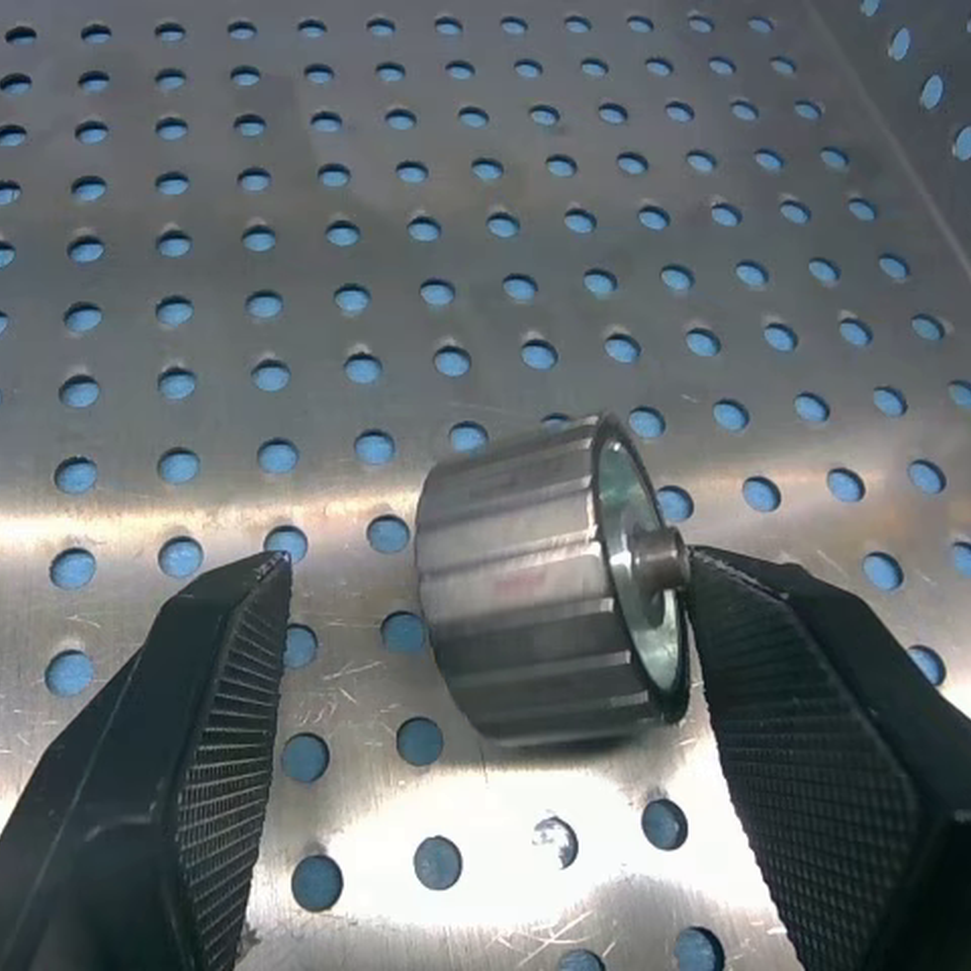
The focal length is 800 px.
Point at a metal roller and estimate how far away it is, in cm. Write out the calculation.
Position in the image: (551, 561)
Edges: (517, 438), (596, 738)
Size in pixels = sqrt((596 - 517)**2 + (738 - 438)**2) = 310 px
Physical size ~ 4.1 cm
Distance = focal length * physical size / size in pixels = 800 * 4.1 / 310 = 10.6 cm
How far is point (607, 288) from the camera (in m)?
0.174
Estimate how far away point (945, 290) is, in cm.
17.9
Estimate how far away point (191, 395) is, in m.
0.153
